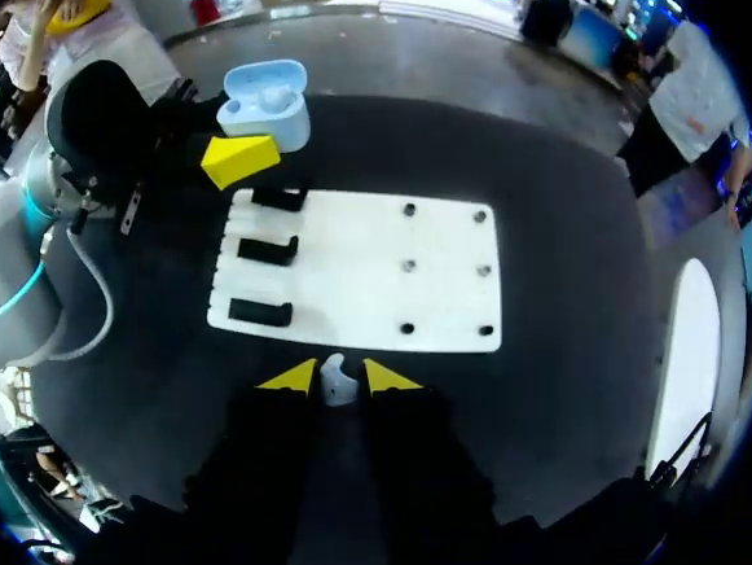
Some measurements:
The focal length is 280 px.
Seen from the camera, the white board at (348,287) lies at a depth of 26.0 centimetres.
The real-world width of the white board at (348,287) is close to 15.7 centimetres.
